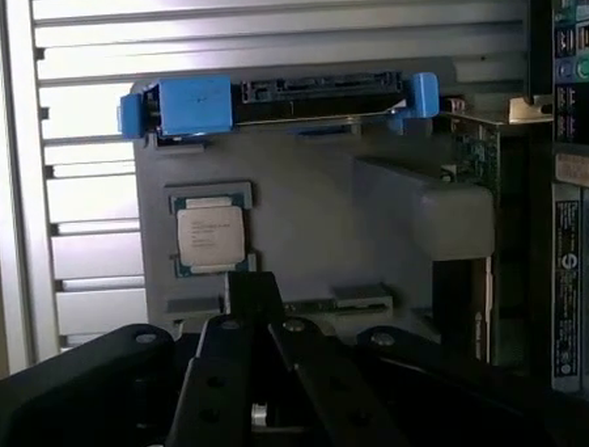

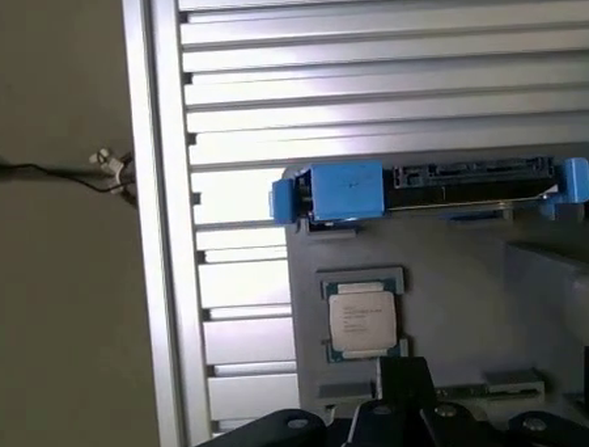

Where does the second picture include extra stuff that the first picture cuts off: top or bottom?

top

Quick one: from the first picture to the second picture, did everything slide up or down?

down

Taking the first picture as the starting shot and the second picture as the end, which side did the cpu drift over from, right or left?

left

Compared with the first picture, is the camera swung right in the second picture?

no

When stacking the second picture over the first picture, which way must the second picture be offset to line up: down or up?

up

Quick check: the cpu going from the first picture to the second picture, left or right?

right

